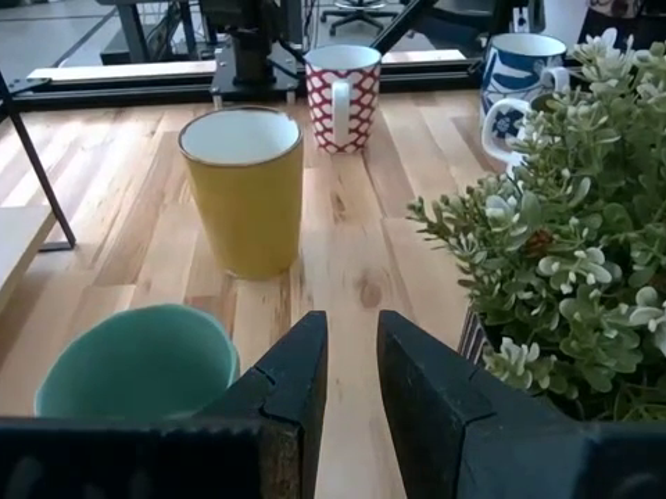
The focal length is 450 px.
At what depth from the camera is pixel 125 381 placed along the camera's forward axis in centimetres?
23.5

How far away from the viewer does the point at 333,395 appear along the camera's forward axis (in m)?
0.300

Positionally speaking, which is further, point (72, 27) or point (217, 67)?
point (72, 27)

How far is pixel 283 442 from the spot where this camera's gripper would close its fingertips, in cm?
7.6

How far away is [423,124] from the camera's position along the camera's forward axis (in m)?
0.606

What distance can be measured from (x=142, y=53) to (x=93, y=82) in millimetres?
1137

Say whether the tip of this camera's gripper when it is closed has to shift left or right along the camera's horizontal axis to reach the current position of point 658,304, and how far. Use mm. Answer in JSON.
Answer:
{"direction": "right", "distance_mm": 80}

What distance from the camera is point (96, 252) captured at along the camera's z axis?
0.410 meters

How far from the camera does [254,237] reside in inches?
13.69

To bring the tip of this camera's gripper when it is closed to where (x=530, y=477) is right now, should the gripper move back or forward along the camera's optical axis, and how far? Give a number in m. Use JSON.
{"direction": "back", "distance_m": 0.063}

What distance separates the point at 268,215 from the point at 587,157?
23.2 cm

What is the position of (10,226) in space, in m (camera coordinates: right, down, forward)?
(-0.272, -0.019, 0.366)

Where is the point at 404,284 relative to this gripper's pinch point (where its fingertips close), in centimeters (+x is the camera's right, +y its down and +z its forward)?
(5.3, 0.9, 26.8)

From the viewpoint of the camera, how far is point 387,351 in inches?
3.58

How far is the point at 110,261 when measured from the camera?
401mm

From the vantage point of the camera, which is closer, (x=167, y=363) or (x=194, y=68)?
(x=167, y=363)

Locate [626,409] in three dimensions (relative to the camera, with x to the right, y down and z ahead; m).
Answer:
(0.092, 0.050, 0.143)

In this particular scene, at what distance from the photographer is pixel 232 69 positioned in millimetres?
696

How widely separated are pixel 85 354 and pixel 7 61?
423.9 cm

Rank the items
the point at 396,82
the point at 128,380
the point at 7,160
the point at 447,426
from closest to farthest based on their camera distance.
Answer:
the point at 447,426 < the point at 128,380 < the point at 7,160 < the point at 396,82

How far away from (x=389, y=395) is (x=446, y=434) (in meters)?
0.027

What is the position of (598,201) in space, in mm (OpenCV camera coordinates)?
(88, -16, 152)

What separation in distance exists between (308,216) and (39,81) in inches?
22.12

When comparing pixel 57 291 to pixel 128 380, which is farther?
pixel 57 291

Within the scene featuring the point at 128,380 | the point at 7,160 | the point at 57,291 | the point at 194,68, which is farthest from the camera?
the point at 194,68

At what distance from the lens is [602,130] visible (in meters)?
0.145

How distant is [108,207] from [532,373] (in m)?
0.447
